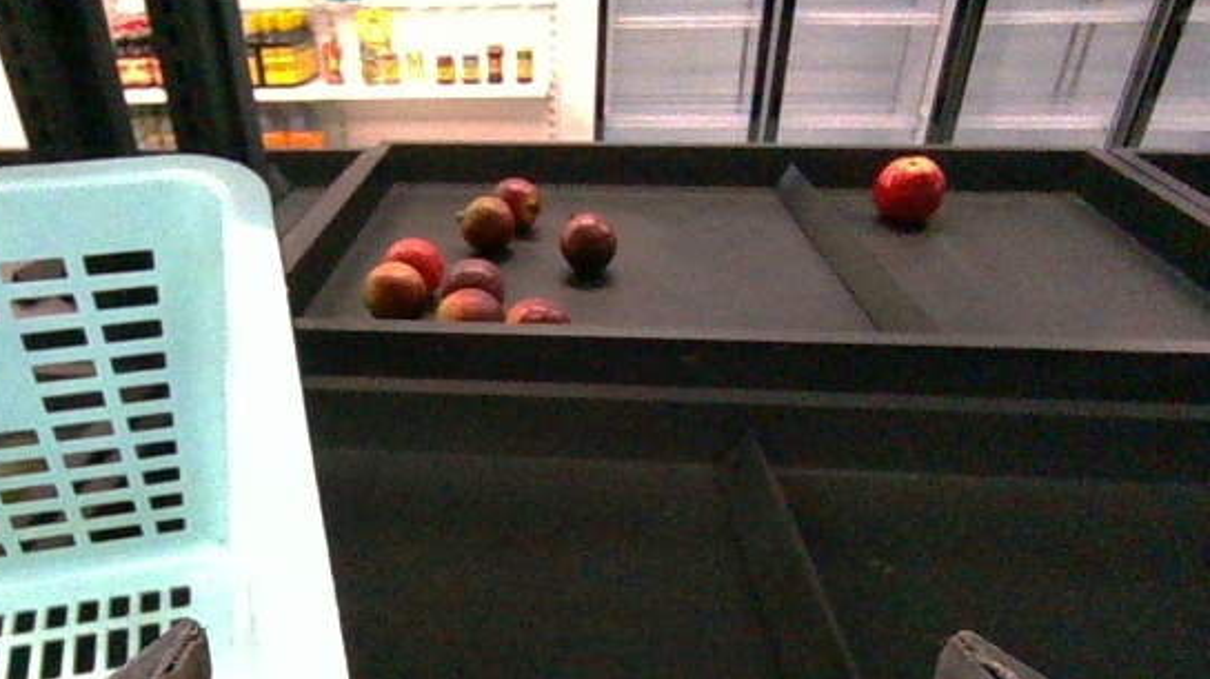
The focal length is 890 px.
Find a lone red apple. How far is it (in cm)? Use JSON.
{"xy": [913, 187], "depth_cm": 123.5}
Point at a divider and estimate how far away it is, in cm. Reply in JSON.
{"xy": [858, 251], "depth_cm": 110.5}
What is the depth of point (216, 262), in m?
0.338
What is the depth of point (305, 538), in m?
0.210
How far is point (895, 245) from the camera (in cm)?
118.7
